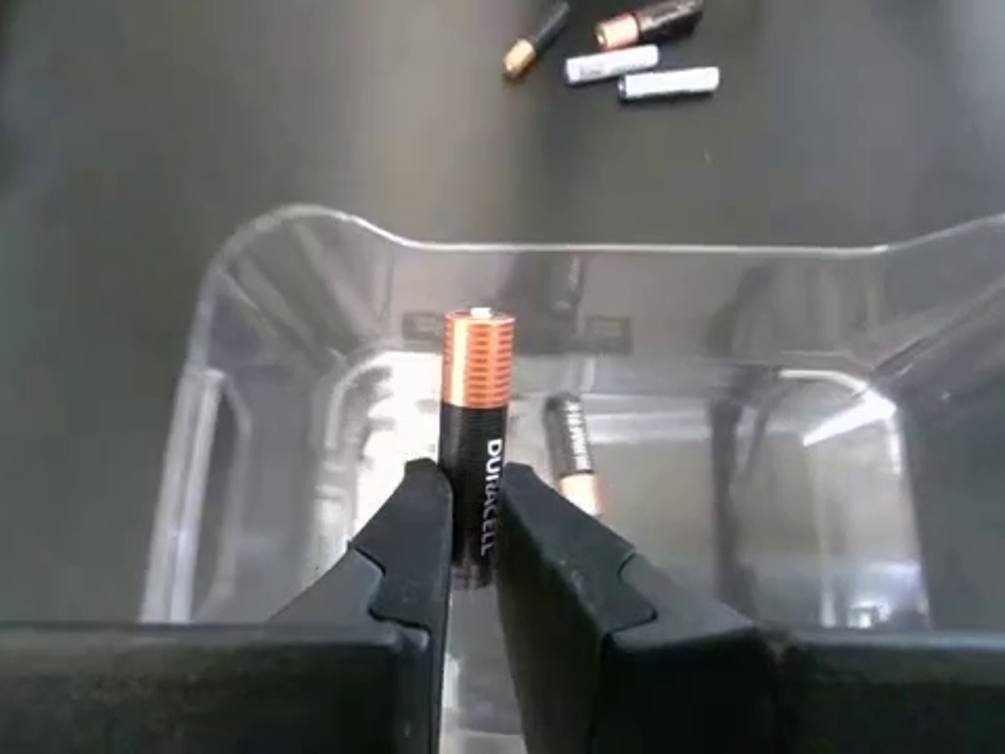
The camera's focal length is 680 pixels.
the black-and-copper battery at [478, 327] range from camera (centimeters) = 10.2
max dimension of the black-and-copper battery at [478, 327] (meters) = 0.042
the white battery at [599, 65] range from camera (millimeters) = 334
